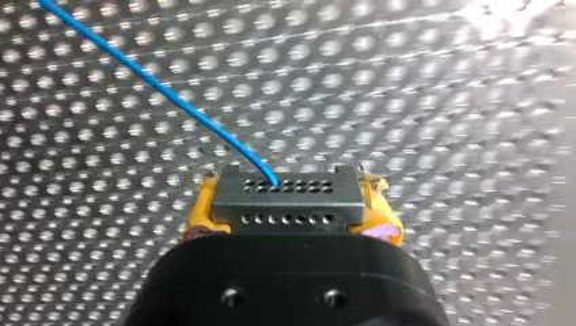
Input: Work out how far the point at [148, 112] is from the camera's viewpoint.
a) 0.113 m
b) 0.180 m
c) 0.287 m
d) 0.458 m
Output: c) 0.287 m
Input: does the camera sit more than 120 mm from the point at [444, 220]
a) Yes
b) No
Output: a) Yes
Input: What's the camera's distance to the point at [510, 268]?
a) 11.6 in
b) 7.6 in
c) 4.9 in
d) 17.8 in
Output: a) 11.6 in
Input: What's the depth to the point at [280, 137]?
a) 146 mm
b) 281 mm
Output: b) 281 mm
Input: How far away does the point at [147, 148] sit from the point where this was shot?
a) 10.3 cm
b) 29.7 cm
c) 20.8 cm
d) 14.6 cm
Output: b) 29.7 cm
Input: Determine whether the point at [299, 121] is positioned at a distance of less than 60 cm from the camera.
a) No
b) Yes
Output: b) Yes
